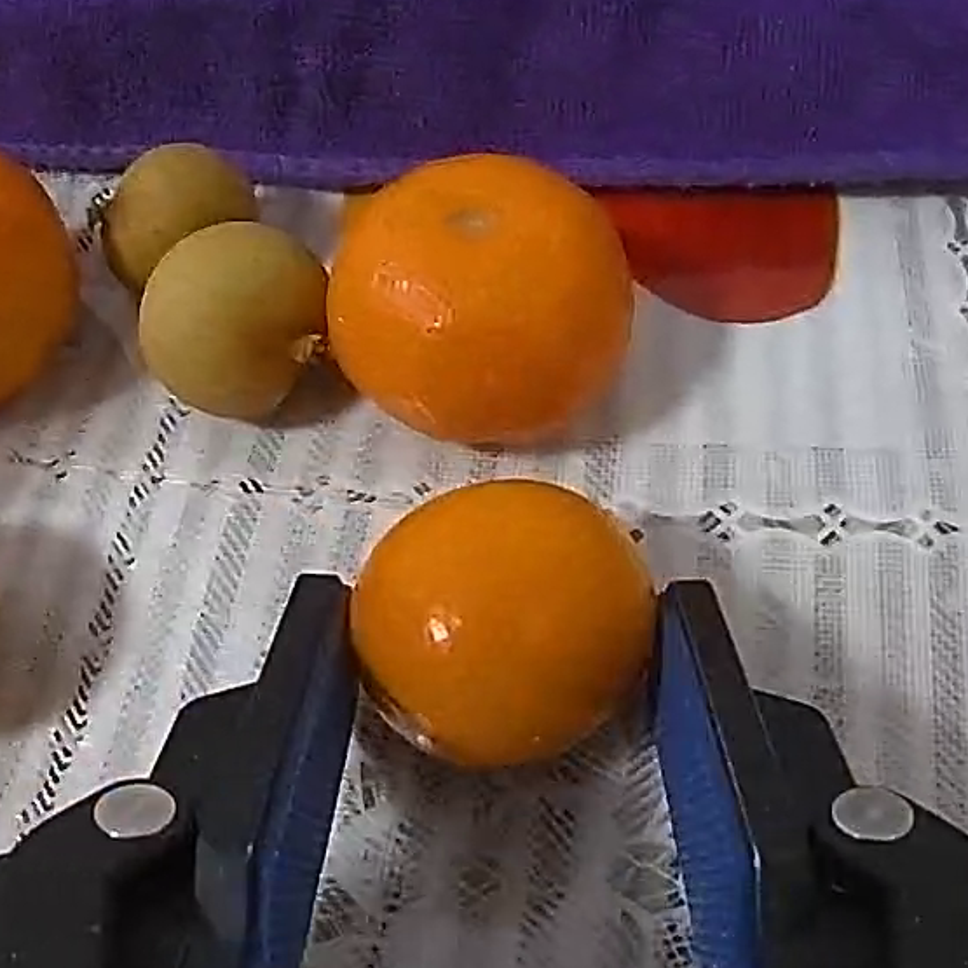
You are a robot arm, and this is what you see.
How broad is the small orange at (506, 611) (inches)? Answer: I'd say 1.2 inches.
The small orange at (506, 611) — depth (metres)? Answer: About 0.102 metres from the camera.
